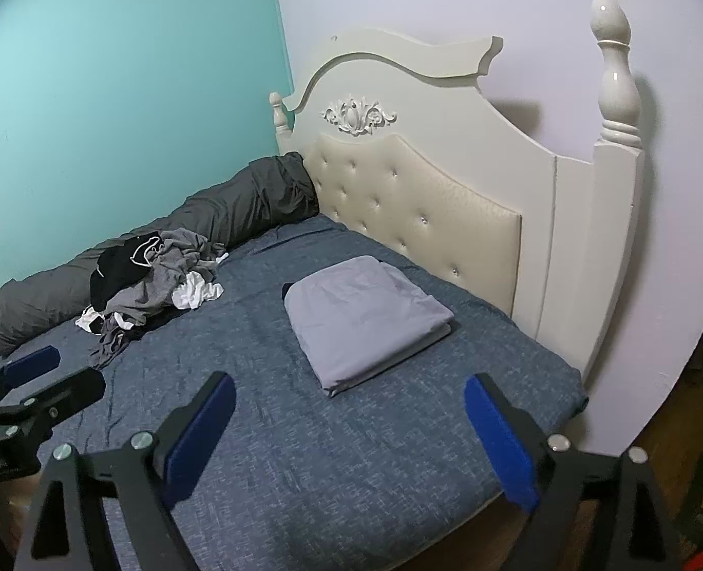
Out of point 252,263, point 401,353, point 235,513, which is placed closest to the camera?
point 235,513

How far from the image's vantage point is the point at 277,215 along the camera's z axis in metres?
1.101

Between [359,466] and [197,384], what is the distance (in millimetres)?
387

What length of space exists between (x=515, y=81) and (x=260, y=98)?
1103 millimetres

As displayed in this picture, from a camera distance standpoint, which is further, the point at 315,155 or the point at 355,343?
the point at 315,155

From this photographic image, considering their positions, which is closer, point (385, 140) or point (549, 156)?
point (549, 156)

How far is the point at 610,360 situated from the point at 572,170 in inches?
14.62

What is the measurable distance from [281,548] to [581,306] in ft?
1.755

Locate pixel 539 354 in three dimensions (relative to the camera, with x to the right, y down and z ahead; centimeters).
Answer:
(30.4, 11.1, 43.7)

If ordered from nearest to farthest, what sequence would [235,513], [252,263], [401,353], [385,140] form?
[235,513], [401,353], [385,140], [252,263]

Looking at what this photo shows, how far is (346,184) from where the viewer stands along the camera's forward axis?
0.905 metres

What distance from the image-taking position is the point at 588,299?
374mm

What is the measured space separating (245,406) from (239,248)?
2.352 ft

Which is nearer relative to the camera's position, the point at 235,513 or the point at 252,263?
the point at 235,513

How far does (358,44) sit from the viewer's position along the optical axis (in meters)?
0.565

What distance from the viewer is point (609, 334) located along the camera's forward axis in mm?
431

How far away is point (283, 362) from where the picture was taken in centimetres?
58.6

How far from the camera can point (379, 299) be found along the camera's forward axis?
59.9cm

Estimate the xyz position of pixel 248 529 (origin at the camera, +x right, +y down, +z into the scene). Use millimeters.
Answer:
(-132, 315, 301)

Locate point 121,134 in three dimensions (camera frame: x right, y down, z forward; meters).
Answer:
(-0.925, -0.613, 0.915)

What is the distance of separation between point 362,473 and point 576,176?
1.612 feet

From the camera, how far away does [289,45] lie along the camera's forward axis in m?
1.055

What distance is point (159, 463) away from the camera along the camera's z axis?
0.062m
